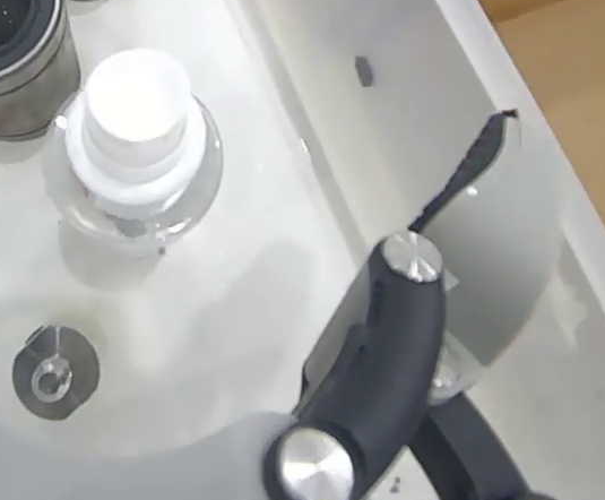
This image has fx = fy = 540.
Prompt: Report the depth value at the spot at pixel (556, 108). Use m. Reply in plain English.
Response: It's about 0.248m away.

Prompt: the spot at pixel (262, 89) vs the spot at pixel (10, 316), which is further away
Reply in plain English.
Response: That's the spot at pixel (262, 89).

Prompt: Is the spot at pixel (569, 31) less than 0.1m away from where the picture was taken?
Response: No

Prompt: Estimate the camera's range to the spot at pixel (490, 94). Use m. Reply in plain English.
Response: 0.131m.

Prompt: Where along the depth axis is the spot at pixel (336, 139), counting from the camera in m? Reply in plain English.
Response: Its depth is about 0.213m.

